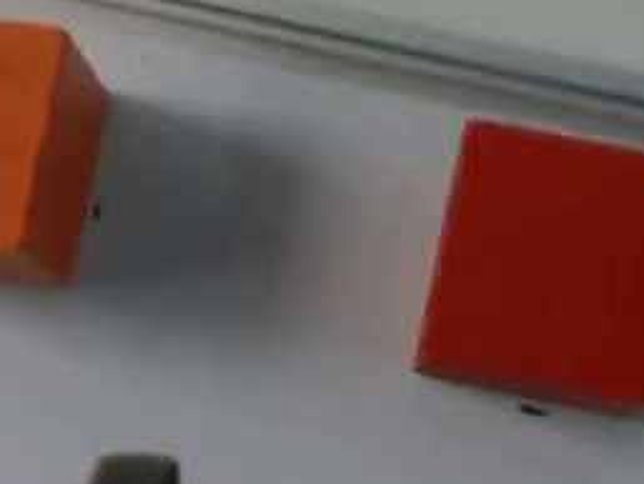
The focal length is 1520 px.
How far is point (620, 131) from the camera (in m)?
0.35
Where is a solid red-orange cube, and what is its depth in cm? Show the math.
Pixel: (567, 259)
Edge pixels: (543, 394), (592, 140)
Span in the image = sqrt((592 - 543)^2 + (394 - 140)^2) = 259 px
True span ≈ 5.0 cm
Depth = focal length * true span / span in the image = 1520 * 5.0 / 259 = 29.3 cm
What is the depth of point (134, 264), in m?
0.35
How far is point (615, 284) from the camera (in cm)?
28.9
